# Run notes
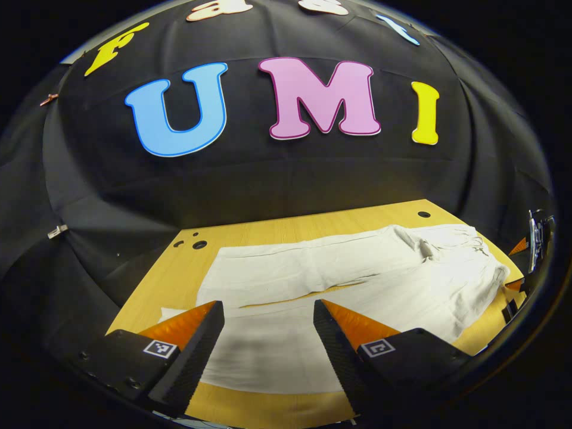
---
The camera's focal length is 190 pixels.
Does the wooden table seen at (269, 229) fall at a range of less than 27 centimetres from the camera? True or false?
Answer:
False.
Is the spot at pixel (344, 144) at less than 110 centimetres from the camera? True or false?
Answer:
True.
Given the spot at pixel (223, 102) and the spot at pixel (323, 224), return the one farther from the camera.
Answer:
The spot at pixel (323, 224).
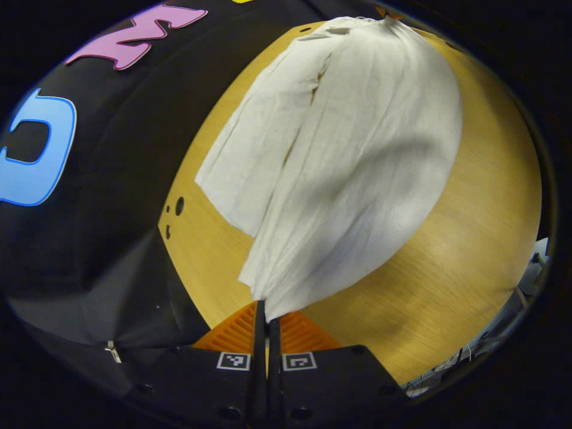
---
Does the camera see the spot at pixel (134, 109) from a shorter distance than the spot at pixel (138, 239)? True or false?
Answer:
True.
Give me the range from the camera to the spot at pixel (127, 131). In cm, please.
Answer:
30.0 centimetres.
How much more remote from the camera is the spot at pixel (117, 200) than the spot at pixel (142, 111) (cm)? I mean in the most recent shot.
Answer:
6.4 centimetres.
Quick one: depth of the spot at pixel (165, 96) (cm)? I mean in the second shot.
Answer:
32.5 centimetres.
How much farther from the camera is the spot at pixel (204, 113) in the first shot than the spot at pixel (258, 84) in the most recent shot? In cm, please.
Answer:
8.0 centimetres.
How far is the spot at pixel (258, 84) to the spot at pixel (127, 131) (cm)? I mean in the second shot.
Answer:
34.2 centimetres.
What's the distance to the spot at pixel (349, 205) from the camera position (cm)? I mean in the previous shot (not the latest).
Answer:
67.8 centimetres.
